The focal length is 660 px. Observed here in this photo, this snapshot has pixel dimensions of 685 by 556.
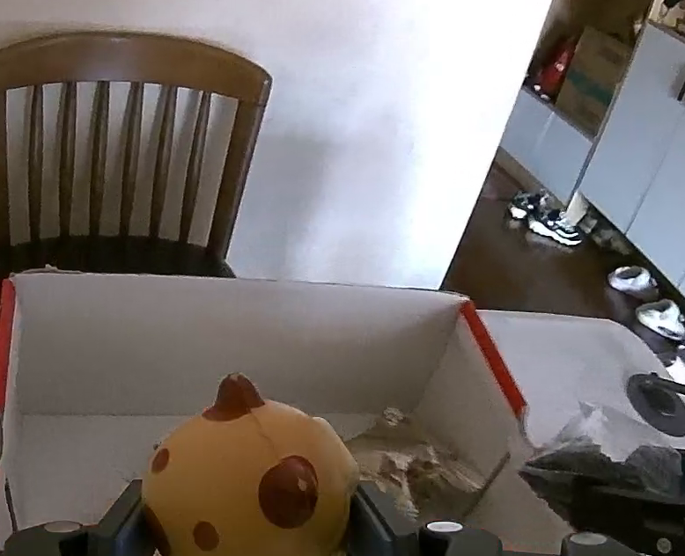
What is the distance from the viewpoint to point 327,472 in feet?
0.386

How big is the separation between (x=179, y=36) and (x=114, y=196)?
0.972 feet

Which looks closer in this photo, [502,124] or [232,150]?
[232,150]

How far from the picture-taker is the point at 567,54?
2.662 m

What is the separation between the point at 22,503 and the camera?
31.9cm

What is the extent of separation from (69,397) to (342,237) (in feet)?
3.367

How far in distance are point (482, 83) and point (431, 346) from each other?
945 mm

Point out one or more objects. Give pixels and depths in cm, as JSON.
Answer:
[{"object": "open red-edged box", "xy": [444, 332], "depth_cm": 42.4}, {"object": "yellow toy", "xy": [250, 500], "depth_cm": 11.0}, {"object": "wooden chair", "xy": [122, 157], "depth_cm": 104.1}]

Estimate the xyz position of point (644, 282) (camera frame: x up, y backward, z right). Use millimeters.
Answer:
(2, -2367, 1172)

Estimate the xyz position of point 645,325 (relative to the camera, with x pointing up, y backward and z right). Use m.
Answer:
(-0.150, -2.253, 1.127)

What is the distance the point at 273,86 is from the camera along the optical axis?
1096 millimetres

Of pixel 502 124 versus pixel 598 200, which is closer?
pixel 502 124

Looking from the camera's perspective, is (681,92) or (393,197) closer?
(393,197)

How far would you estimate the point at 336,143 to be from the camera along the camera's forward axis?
121.9cm

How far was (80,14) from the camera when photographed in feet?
2.920

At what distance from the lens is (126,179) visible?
1.057 meters

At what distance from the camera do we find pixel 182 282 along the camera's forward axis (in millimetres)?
348

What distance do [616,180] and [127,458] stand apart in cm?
248.9
